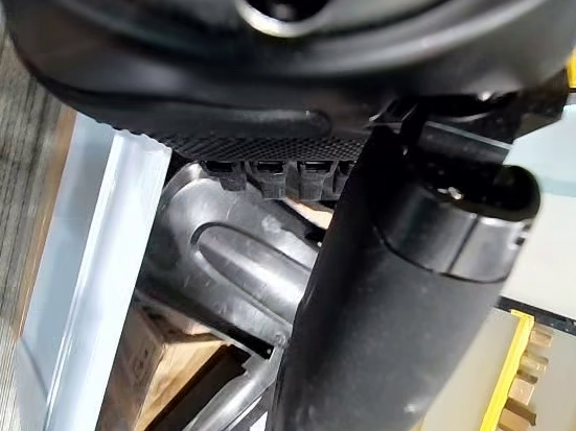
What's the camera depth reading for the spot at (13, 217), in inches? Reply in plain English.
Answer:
Maybe 19.5 in.
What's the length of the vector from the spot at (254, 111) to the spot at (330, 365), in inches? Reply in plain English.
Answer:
Roughly 2.2 in in a straight line.
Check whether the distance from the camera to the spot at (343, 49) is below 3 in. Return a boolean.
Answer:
True
